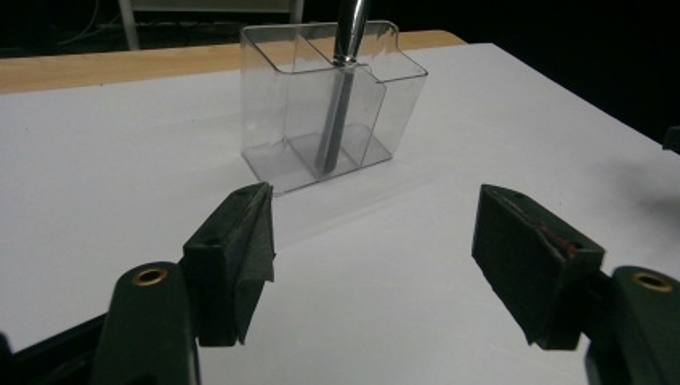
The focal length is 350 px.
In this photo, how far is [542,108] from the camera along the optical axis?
47.7 cm

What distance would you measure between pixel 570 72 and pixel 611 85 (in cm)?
8.7

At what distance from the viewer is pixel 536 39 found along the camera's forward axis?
79.6 centimetres

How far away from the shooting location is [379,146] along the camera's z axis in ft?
0.963

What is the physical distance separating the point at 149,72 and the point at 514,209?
15.91 inches

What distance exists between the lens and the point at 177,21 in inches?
74.02

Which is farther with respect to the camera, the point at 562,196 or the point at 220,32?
the point at 220,32

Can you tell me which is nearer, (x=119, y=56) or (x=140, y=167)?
(x=140, y=167)

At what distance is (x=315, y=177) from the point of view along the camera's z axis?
270 millimetres

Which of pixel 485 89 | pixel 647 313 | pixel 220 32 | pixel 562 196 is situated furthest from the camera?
pixel 220 32

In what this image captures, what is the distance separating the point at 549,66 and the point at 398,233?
0.731m

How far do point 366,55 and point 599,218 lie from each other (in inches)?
10.58

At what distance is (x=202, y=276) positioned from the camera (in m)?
0.070

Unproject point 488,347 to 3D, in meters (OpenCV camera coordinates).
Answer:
(0.091, 0.095, 0.210)

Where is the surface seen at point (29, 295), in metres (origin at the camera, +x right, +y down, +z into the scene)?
(-0.157, 0.053, 0.175)

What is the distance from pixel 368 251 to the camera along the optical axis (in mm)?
244

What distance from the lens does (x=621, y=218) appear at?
1.106ft

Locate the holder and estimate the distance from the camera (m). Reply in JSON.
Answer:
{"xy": [334, 103], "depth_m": 0.224}
